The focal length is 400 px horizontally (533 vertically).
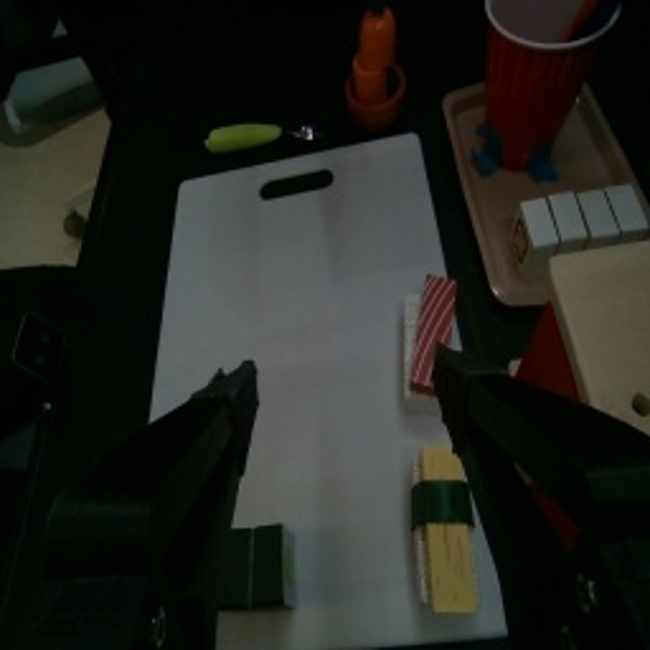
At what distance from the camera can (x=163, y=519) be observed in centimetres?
7.5

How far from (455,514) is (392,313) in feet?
0.486

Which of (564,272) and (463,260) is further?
(463,260)

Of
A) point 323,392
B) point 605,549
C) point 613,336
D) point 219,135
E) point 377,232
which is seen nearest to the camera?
point 605,549

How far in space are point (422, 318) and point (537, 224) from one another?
119 mm

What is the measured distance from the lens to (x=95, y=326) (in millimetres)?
398

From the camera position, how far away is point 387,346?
0.346m

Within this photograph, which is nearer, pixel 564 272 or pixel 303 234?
pixel 564 272

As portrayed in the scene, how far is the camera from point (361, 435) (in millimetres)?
317

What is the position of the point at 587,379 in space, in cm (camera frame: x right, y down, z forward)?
(13.1, 2.1, 19.9)

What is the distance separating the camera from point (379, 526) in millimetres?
287

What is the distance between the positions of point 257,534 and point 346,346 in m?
0.142

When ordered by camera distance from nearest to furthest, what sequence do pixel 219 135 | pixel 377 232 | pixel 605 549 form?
1. pixel 605 549
2. pixel 377 232
3. pixel 219 135

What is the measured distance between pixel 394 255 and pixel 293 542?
214mm

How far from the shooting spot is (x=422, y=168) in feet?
1.408

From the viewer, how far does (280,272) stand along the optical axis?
1.295 ft

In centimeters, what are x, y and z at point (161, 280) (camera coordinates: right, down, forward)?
(-17.2, -3.3, 41.2)

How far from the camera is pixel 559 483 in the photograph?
80 mm

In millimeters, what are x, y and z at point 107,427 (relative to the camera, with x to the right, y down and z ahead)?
(-193, 69, 349)

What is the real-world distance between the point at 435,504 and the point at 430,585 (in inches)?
1.40

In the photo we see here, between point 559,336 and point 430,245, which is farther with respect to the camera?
point 430,245

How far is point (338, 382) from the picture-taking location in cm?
33.9

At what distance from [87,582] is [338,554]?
237 millimetres
